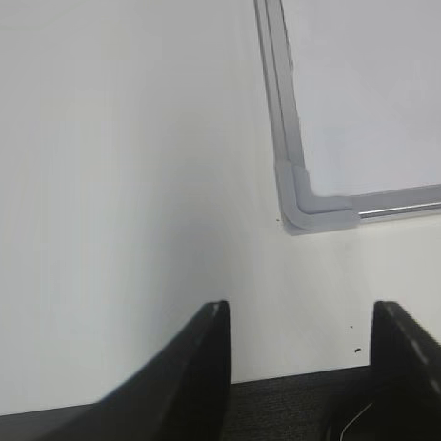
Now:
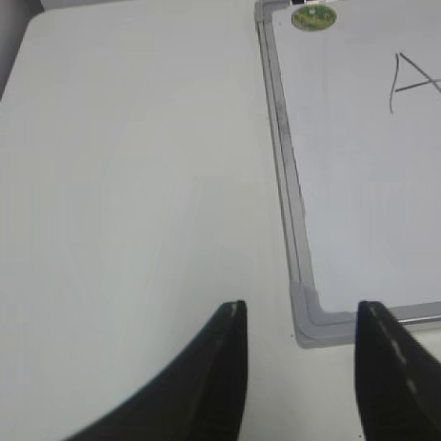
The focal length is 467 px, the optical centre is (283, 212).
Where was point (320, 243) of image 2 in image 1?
[311, 110]
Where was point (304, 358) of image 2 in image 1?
[292, 247]
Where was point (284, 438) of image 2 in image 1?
[271, 330]
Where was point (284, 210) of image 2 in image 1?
[267, 64]
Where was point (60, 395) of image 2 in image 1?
[23, 289]
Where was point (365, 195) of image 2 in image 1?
[368, 44]
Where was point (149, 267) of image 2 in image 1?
[104, 139]
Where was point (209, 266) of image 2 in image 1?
[177, 138]
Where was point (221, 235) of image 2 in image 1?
[190, 98]
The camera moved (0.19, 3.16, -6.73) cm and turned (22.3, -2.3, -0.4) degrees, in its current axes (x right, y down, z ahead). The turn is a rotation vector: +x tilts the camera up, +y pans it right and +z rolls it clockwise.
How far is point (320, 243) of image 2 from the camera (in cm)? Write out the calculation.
In image 1: (311, 110)
Lens distortion: small
With the camera's turn undone = (311, 110) rotated by (-22.3, 2.3, 0.4) degrees = (330, 294)
Parallax in y = 294 − 243 = 51 px
Pixels from centre = 294 − 212 = 82 px
Depth = (focal length × move down − pixels from centre × move ahead) ÷ parallax = (467 × 3.16 − 82 × (-6.73)) ÷ 51 = (1475.72 − (-551.86)) ÷ 51 = 2027.58 ÷ 51 = 39.8 cm
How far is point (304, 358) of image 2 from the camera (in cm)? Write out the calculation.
In image 1: (292, 247)
Lens distortion: small
With the camera's turn undone = (292, 247) rotated by (-22.3, 2.3, 0.4) degrees = (312, 446)
Parallax in y = 446 − 358 = 88 px
Pixels from centre = 446 − 212 = 234 px
Depth = (focal length × move down − pixels from centre × move ahead) ÷ parallax = (467 × 3.16 − 234 × (-6.73)) ÷ 88 = (1475.72 − (-1574.82)) ÷ 88 = 3050.54 ÷ 88 = 34.7 cm
